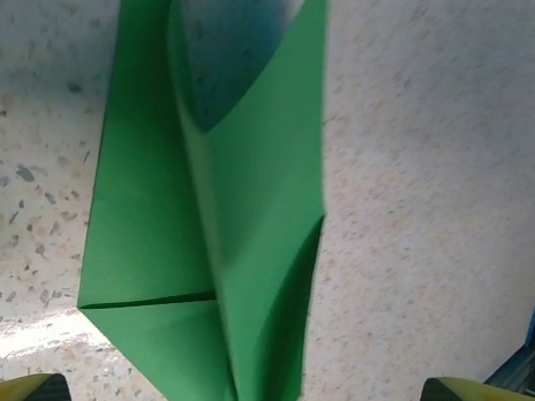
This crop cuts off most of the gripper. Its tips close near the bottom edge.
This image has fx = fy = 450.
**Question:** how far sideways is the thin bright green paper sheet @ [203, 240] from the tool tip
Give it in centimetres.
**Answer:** 1.5 centimetres to the left.

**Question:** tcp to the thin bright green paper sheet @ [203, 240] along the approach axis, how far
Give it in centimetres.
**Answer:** 7.6 centimetres.

